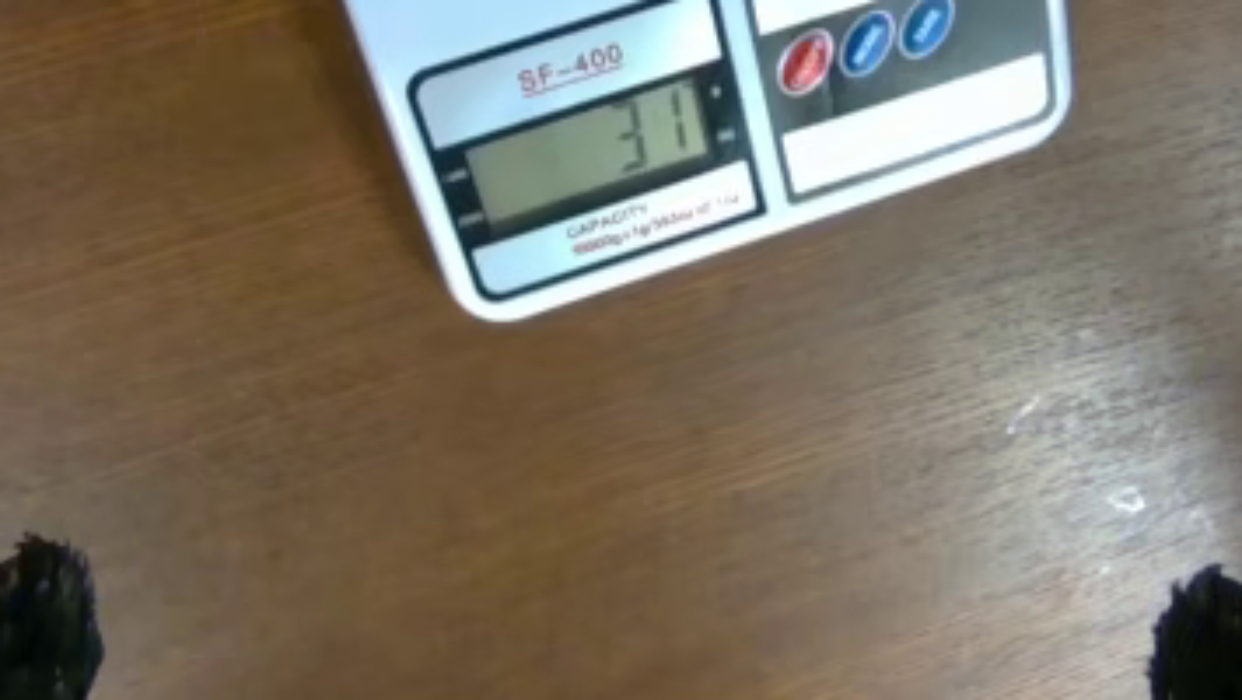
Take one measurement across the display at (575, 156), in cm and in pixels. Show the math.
Actual size ≈ 5.0 cm
Edge pixels: (480, 187), (696, 118)
Apparent size = √((696 − 480)² + (187 − 118)²) = 227 px
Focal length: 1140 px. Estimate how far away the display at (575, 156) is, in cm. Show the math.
Depth = focal length × actual size / apparent size = 1140 × 5.0 / 227 = 25.1 cm
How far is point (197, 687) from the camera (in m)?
0.286
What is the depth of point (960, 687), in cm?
33.0
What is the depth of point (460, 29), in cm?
23.3
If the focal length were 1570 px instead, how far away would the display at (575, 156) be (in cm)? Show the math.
Depth = focal length × actual size / apparent size = 1570 × 5.0 / 227 = 34.6 cm
